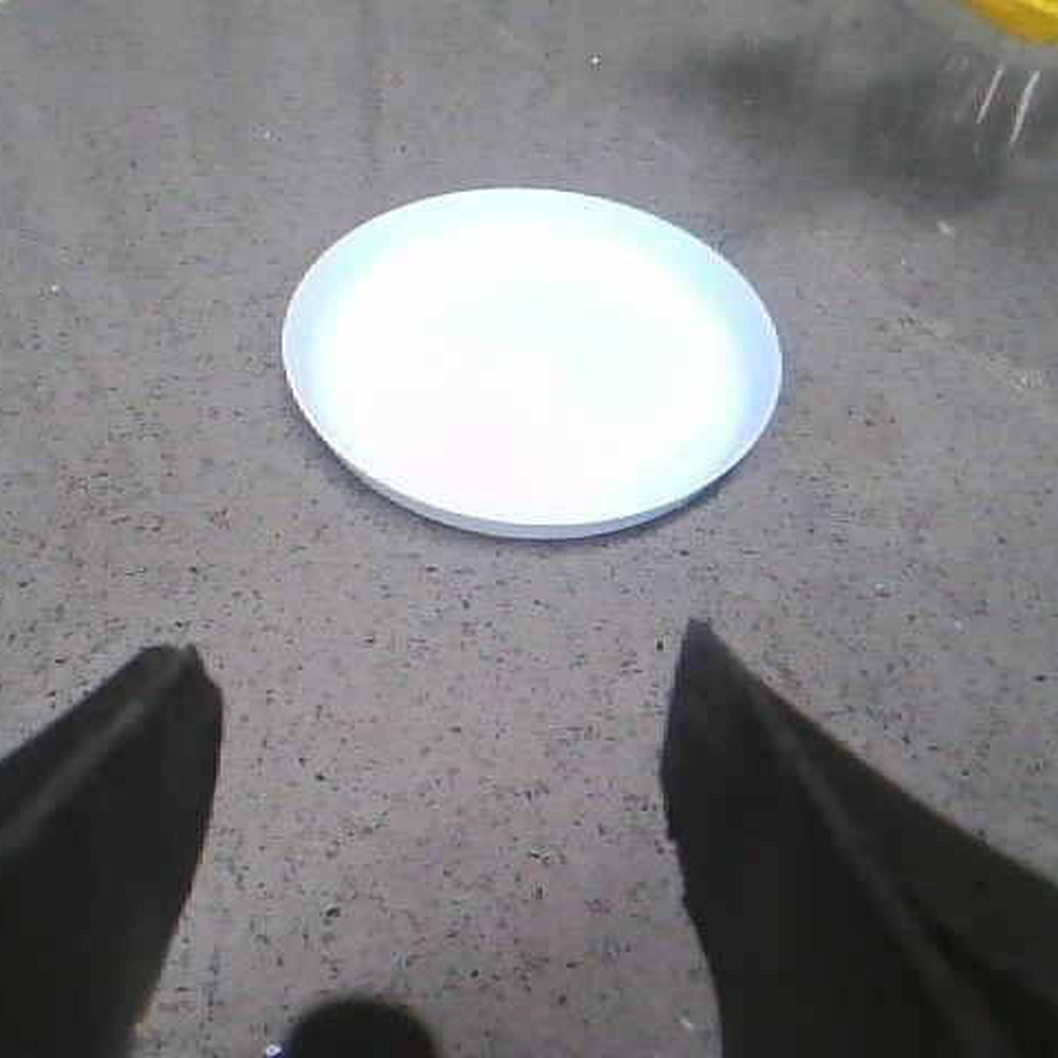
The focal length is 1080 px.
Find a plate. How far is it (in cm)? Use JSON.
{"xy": [527, 362], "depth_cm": 41.2}
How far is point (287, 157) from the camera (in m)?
0.506
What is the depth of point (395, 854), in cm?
28.9
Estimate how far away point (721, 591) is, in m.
0.346
